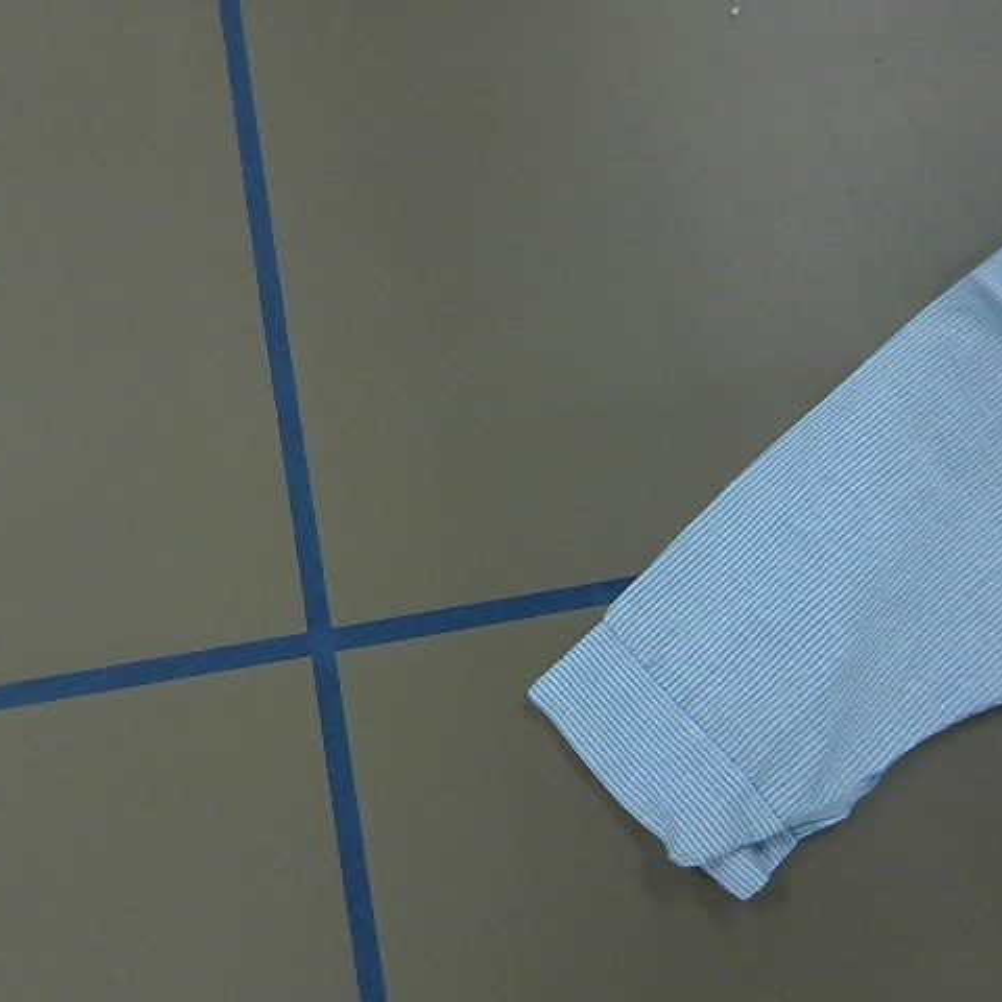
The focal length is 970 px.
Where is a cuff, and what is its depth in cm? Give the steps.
Location: (623, 725)
Edge pixels: (562, 657), (767, 880)
Size in pixels = √((767 - 562)² + (880 - 657)²) = 303 px
Physical size ≈ 11.6 cm
Depth = focal length × physical size / size in pixels = 970 × 11.6 / 303 = 37.1 cm
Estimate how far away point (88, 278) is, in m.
0.440
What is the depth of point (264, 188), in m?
0.454
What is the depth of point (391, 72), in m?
0.473
